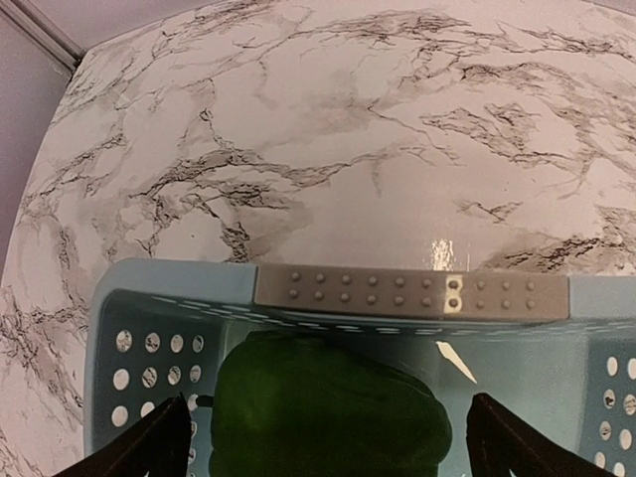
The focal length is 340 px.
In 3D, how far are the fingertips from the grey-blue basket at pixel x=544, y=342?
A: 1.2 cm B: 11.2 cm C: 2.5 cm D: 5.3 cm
B
